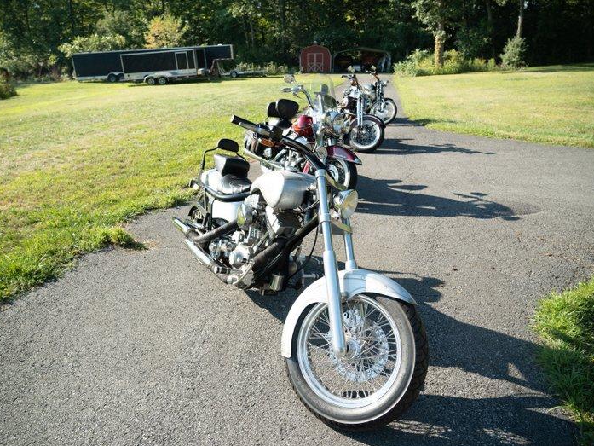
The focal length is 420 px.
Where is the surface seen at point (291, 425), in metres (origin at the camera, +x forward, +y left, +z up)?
(2.52, 0.04, -1.22)

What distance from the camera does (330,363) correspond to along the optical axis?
9.57 feet

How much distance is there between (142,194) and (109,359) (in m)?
4.12

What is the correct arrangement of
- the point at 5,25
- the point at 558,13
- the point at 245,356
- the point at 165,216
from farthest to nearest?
the point at 5,25 > the point at 558,13 > the point at 165,216 > the point at 245,356

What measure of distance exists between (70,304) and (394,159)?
6854mm

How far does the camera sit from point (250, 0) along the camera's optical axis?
52.2 metres

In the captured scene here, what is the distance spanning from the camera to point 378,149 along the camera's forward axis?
31.7 ft

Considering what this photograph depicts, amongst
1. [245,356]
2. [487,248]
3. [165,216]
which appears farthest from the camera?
[165,216]

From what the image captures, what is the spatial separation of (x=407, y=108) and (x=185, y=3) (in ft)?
171

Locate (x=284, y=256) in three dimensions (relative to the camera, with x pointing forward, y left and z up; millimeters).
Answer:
(3068, 95, -244)

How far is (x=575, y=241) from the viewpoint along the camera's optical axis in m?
4.98

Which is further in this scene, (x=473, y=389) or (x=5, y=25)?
(x=5, y=25)

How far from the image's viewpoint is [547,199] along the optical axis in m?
6.37

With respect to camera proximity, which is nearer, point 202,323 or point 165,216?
point 202,323

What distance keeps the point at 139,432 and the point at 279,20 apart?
59076 mm

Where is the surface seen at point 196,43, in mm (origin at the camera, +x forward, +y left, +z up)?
(56208, 13557, 24195)

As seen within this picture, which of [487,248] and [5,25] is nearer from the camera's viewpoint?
[487,248]

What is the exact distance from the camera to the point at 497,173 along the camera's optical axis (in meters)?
7.75

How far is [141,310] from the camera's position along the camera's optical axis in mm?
3686

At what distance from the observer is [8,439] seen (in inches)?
95.2

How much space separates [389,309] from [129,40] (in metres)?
58.0

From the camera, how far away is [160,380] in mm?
2874

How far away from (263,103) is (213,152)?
9226 mm
